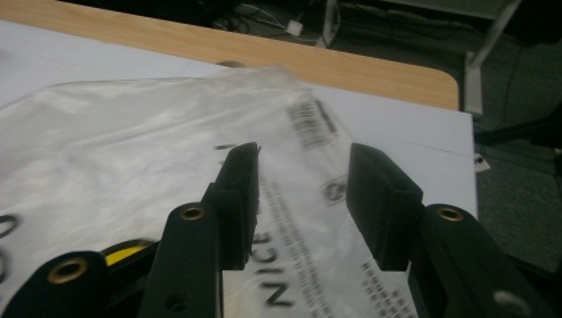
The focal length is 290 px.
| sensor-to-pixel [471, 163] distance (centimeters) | 22 |
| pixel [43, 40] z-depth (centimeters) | 34 |
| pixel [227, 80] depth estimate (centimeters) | 29 |
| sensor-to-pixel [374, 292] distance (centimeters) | 16 |
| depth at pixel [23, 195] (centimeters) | 21 |
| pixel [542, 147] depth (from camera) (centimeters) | 112 |
